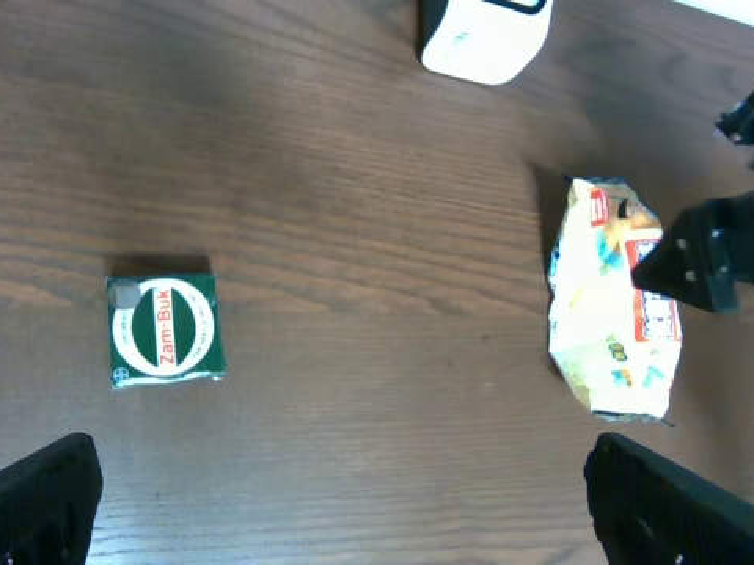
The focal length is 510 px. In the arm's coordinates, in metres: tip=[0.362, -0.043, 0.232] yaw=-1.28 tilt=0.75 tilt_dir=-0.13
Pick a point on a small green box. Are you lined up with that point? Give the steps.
Small green box: pixel (165, 331)
Where the gripper would land if lowered vertically: (196, 412)
Gap right in the picture ≈ -0.023 m
Gap up in the picture ≈ 0.045 m
Picture right, in the arm's axes = (cos(yaw), sin(yaw)) = (cos(-1.28), sin(-1.28)) = (0.287, -0.958)
Picture up, in the arm's axes = (-sin(yaw), cos(yaw)) = (0.958, 0.287)
Move = gap right * picture right + gap up * picture up = -0.023 * (0.287, -0.958) + 0.045 * (0.958, 0.287) = (0.037, 0.035) m
New position = tip + move = (0.362, -0.043) + (0.037, 0.035) = (0.399, -0.008) m
Distance to move = sqrt(0.037^2 + 0.035^2) = 0.051 m
Lined up (within 0.02 m)? 0.051 >= 0.02, so no
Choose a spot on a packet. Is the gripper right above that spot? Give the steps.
Packet: pixel (614, 322)
Where the gripper would land if lowered vertically: (196, 412)
Gap right in the picture ≈ 0.300 m
Gap up in the picture ≈ 0.067 m
Picture right, in the arm's axes = (cos(yaw), sin(yaw)) = (cos(-1.28), sin(-1.28)) = (0.287, -0.958)
Picture up, in the arm's axes = (-sin(yaw), cos(yaw)) = (0.958, 0.287)
Move = gap right * picture right + gap up * picture up = 0.300 * (0.287, -0.958) + 0.067 * (0.958, 0.287) = (0.150, -0.268) m
New position = tip + move = (0.362, -0.043) + (0.150, -0.268) = (0.512, -0.311) m
Distance to move = sqrt(0.150^2 + (-0.268)^2) = 0.307 m
Lined up (within 0.02 m)? 0.307 >= 0.02, so no
